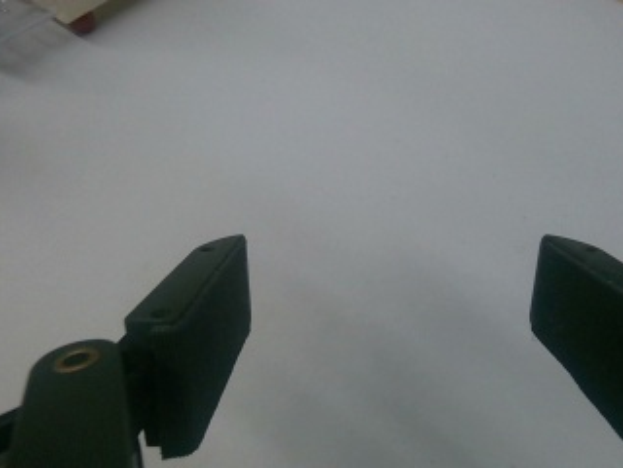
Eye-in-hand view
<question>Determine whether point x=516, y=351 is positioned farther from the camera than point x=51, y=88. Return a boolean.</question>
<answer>false</answer>
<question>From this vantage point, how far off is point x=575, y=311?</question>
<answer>about 0.079 meters</answer>
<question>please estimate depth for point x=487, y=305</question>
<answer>about 0.182 meters</answer>
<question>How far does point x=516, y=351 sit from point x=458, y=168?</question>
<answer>about 0.100 meters</answer>
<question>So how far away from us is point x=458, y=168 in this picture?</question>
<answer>about 0.223 meters</answer>
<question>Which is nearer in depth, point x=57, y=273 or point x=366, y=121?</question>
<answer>point x=57, y=273</answer>
